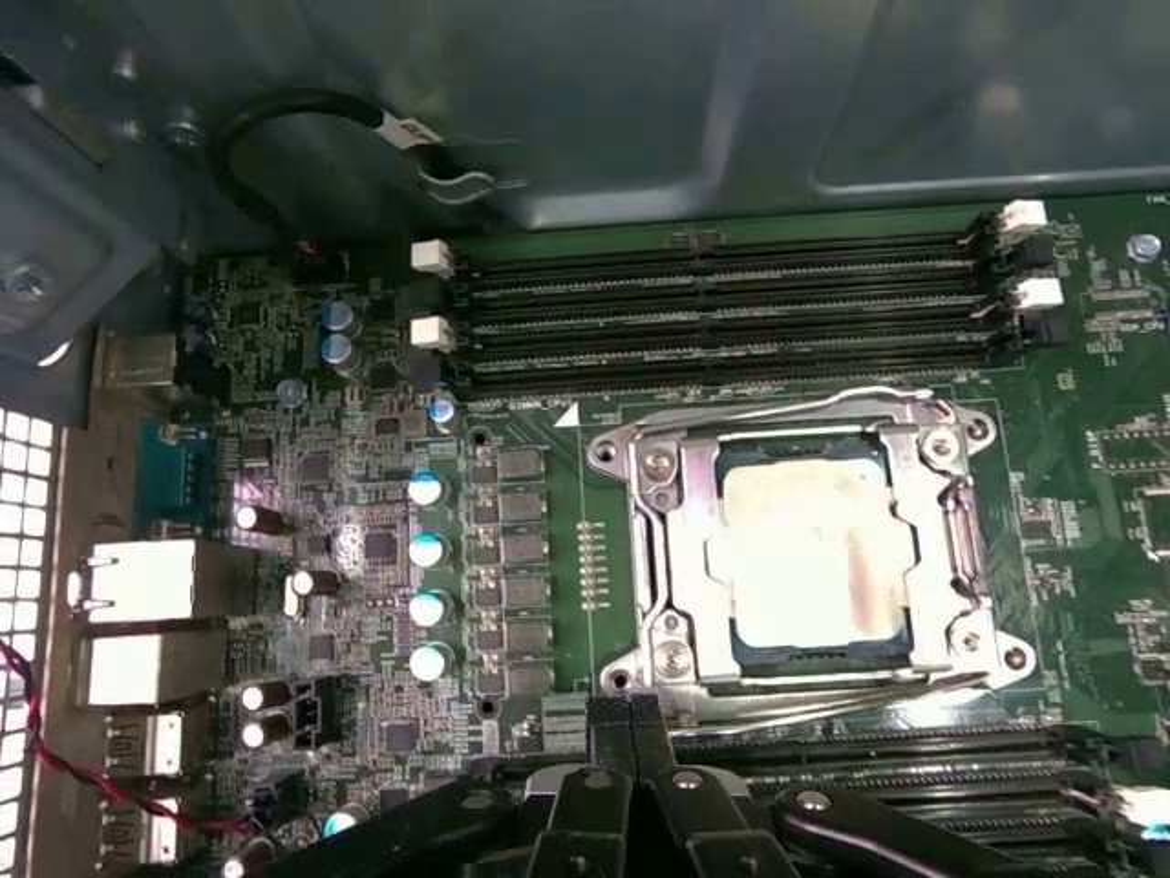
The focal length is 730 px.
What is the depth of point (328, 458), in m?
0.187
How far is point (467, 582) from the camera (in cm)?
17.9
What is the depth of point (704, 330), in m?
0.187
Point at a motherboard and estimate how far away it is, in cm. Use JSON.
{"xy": [797, 476], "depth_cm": 17.3}
